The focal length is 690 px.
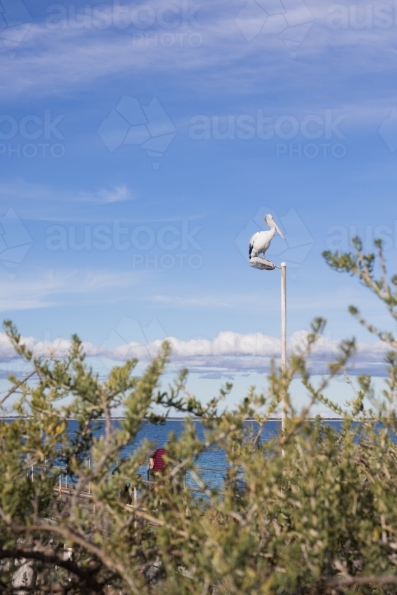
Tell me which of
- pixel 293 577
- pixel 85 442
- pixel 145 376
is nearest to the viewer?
pixel 293 577

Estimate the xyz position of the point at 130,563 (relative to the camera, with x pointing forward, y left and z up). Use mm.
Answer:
(2816, 277, -1080)

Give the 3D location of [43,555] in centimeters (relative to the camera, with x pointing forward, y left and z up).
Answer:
(303, 68, -113)

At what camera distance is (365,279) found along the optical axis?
341 cm

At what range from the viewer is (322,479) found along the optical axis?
311cm

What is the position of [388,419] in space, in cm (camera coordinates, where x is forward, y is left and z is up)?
(378, -104, -67)

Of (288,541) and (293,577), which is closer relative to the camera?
(293,577)

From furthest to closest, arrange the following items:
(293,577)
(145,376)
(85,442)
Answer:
1. (85,442)
2. (145,376)
3. (293,577)

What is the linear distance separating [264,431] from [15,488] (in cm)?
139

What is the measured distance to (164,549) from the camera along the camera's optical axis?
9.23 feet

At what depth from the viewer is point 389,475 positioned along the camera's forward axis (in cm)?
359

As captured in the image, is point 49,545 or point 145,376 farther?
point 49,545

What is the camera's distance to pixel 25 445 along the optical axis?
130 inches

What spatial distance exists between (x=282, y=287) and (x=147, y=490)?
27.2 ft

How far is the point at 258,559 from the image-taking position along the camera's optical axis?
9.16 feet

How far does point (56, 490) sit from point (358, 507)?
1833 mm

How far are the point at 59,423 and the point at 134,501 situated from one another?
57cm

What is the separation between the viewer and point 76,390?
3.38 metres

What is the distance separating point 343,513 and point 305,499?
0.38 meters

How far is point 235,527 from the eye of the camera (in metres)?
2.65

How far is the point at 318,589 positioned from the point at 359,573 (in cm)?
41

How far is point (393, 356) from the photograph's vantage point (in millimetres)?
3369

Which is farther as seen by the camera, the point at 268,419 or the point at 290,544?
the point at 268,419
